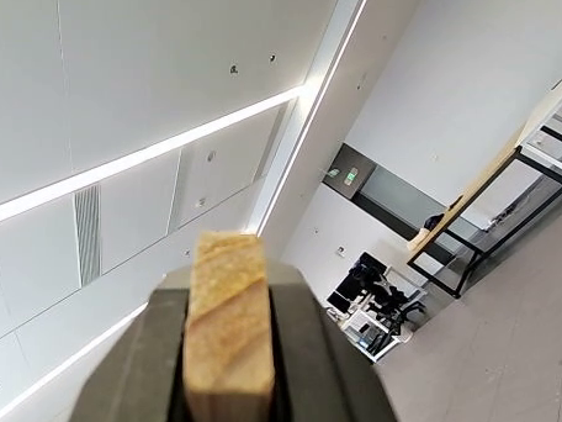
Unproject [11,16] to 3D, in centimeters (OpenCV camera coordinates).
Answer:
(-98.6, -71.3, 131.6)

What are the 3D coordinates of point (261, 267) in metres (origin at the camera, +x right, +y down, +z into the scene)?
(-0.004, 0.012, 0.081)

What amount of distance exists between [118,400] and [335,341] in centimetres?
3.9

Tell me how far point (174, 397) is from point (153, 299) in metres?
0.023

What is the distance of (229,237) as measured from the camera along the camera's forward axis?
0.294 ft

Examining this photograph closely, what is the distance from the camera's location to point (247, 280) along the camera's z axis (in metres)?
0.077

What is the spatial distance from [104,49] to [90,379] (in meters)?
1.944

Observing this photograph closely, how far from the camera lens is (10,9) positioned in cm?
129.9

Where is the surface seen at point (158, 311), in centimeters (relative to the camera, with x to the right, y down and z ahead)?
(-2.5, 2.0, 7.2)

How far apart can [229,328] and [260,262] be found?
0.060 ft

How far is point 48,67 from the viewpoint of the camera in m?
1.514

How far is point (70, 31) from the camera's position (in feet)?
4.967

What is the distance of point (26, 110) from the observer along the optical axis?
5.035 feet

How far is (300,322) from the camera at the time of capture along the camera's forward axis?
0.230 feet

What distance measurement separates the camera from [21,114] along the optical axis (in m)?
1.525

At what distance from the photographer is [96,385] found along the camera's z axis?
6.1 centimetres

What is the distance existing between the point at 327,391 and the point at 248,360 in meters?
0.014
